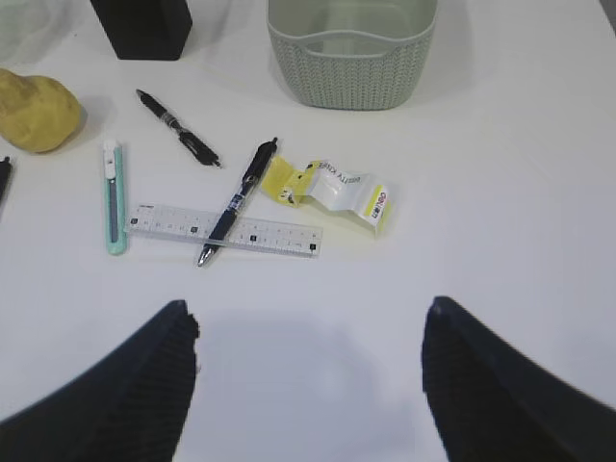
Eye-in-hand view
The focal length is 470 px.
Point (x=318, y=195) lies at roughly 38 centimetres from the camera.
Point (x=186, y=153) lies at roughly 46 centimetres from the camera.
Point (x=558, y=40) lies at roughly 51 centimetres from the camera.
Point (x=62, y=26) lies at roughly 59 centimetres from the camera.
Point (x=4, y=140) lies at roughly 49 centimetres from the camera.
Point (x=138, y=372) lies at roughly 8 centimetres from the camera.
